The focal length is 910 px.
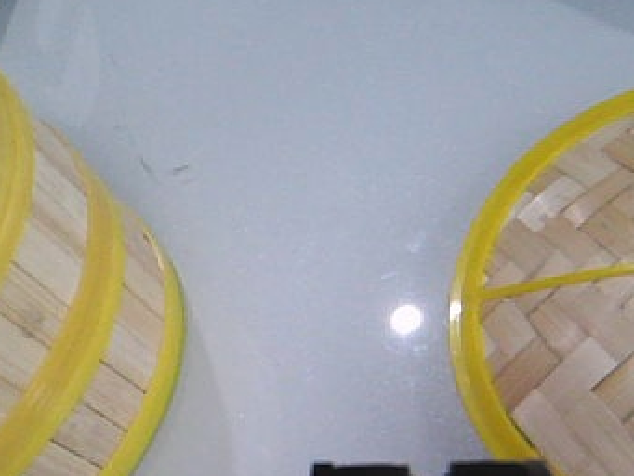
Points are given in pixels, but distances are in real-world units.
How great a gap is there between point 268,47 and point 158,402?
0.724 feet

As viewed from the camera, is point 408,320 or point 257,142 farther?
point 257,142

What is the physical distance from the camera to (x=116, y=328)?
0.39m

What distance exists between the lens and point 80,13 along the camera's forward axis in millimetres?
607

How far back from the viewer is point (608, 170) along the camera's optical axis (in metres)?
0.37

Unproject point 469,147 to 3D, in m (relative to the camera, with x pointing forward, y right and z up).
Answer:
(0.443, 0.074, 0.044)

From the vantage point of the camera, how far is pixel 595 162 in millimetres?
380

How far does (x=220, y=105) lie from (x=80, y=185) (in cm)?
14.0

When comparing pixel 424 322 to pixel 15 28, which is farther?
pixel 15 28

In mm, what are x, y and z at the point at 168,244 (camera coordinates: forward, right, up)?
(476, -75, -4)

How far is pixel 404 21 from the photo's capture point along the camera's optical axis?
1.662 ft

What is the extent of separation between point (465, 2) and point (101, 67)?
0.22 metres

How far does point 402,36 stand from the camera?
0.50 meters

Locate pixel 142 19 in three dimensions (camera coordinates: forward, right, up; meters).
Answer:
(0.583, -0.105, 0.132)

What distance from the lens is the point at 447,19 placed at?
496mm

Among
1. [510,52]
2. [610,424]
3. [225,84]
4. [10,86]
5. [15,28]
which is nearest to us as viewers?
[610,424]

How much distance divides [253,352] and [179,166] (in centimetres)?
12.9

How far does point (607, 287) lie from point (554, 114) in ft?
0.41

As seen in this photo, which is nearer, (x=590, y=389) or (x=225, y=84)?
(x=590, y=389)

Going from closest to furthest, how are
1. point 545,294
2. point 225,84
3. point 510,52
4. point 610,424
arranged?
point 610,424 < point 545,294 < point 510,52 < point 225,84

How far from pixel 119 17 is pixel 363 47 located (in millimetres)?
172

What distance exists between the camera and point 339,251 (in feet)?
1.43

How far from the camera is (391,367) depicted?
0.39m
